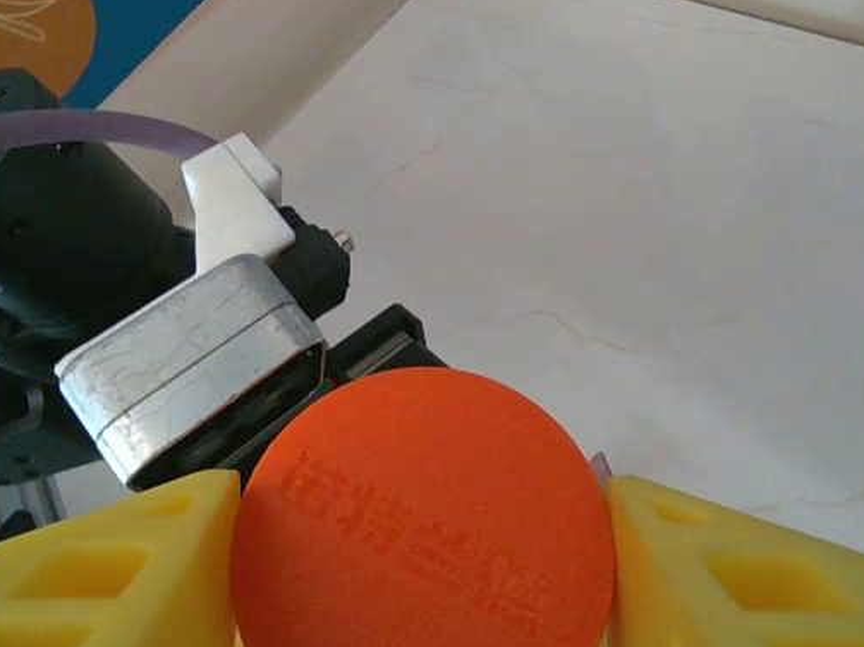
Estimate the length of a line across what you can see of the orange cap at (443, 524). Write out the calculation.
Actual size ~ 4.6 cm
Edges: (236, 524), (608, 524)
Size in pixels = 608 - 236 = 372 px
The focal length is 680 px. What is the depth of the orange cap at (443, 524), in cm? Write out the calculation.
Depth = focal length * actual size / size in pixels = 680 * 4.6 / 372 = 8.4 cm
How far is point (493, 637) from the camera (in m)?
0.077
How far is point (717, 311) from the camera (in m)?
0.429
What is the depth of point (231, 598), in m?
0.081
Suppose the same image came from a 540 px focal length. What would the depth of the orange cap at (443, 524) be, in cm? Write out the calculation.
Depth = focal length * actual size / size in pixels = 540 * 4.6 / 372 = 6.7 cm
